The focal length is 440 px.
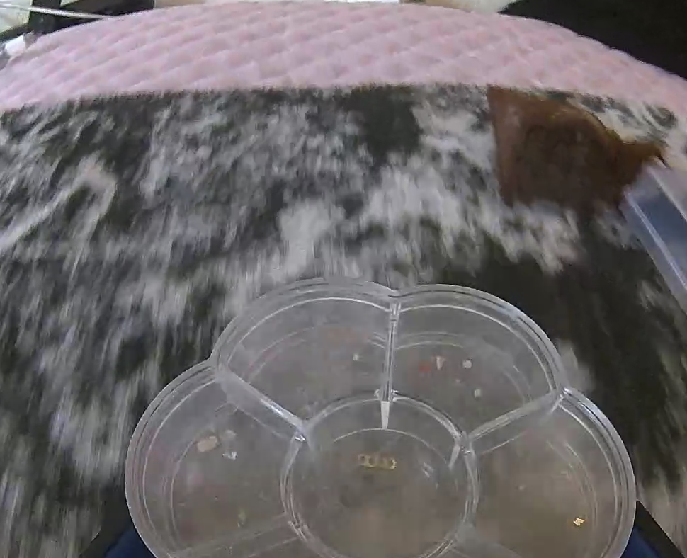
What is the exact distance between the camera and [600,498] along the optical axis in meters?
0.085

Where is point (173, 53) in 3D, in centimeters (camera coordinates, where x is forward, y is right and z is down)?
(27.9, -11.1, -14.8)

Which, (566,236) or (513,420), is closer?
(513,420)

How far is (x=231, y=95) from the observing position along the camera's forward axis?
0.755ft

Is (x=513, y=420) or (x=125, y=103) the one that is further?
(x=125, y=103)

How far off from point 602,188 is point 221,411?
0.167m

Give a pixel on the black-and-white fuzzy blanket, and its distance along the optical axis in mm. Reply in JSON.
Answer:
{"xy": [32, 299], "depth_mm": 140}

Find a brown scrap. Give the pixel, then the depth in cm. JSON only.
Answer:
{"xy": [563, 157], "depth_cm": 18.7}

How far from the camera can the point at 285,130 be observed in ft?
0.675

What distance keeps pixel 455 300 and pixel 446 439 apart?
33 mm

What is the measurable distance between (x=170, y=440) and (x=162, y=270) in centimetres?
6.6

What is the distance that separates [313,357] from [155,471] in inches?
1.76

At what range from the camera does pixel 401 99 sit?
232 millimetres

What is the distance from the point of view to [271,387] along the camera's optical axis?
0.109 meters

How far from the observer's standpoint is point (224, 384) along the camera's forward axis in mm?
108

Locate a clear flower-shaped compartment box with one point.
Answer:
(382, 511)

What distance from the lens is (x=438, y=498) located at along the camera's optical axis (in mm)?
94

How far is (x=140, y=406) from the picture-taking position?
118 millimetres

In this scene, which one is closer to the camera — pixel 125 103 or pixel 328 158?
pixel 328 158

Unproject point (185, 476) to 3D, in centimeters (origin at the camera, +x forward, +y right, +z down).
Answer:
(9.5, -3.5, 4.1)
